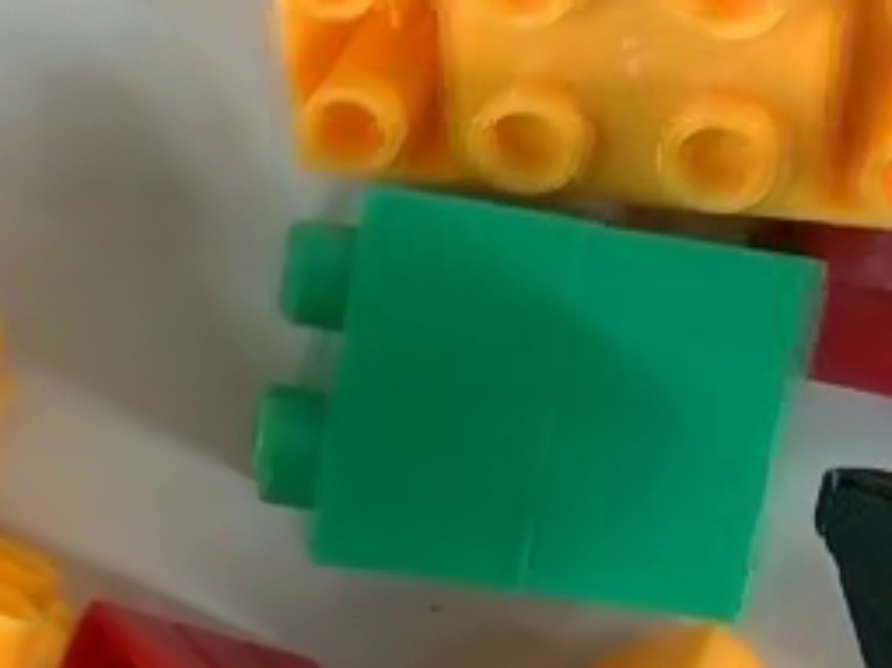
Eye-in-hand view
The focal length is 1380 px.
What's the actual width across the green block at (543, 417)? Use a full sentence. A grasp on the green block at (543, 417) requires a jaw opening of about 4 cm.
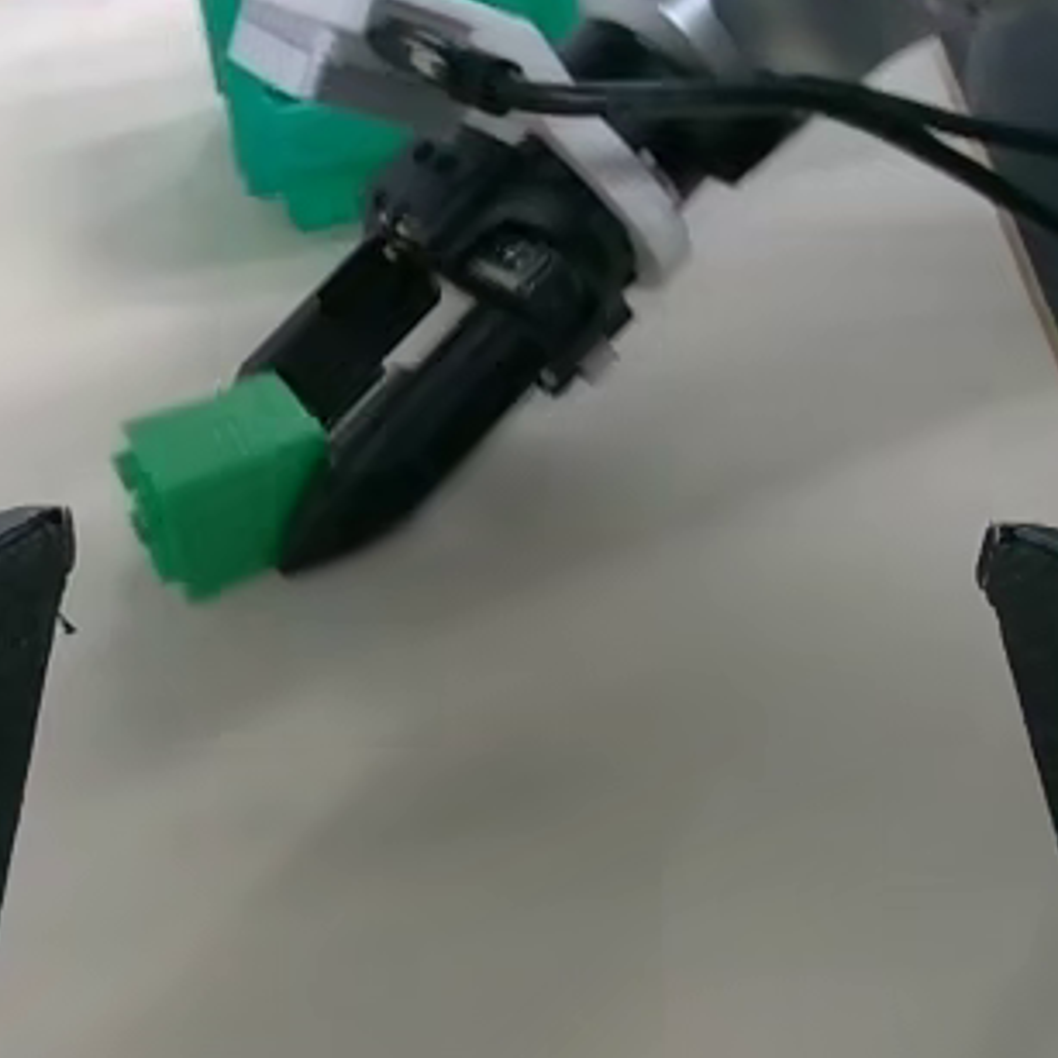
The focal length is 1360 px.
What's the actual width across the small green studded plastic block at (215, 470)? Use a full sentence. A grasp on the small green studded plastic block at (215, 470) requires a jaw opening of about 4 cm.
